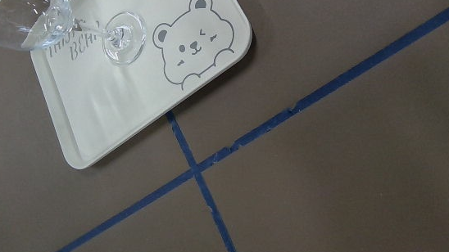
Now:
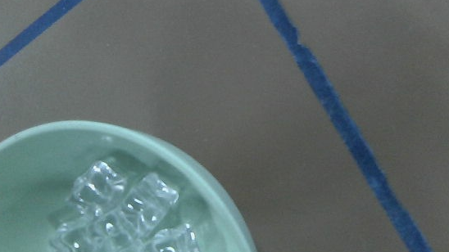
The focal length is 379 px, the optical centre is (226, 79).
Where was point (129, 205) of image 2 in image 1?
out of view
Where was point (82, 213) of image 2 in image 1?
out of view
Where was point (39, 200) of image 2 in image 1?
out of view
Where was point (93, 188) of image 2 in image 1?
out of view
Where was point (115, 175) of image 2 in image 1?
out of view
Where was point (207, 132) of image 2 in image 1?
out of view
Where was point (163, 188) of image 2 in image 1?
out of view
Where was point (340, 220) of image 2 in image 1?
out of view
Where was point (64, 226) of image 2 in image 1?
out of view
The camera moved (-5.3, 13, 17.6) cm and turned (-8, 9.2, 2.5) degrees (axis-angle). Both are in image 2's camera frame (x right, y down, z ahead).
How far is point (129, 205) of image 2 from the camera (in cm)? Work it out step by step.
Match in image 1: out of view, so can't triangulate
Depth: about 19.5 cm
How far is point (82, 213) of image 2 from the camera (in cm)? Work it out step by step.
Match in image 1: out of view, so can't triangulate
Depth: about 19.7 cm
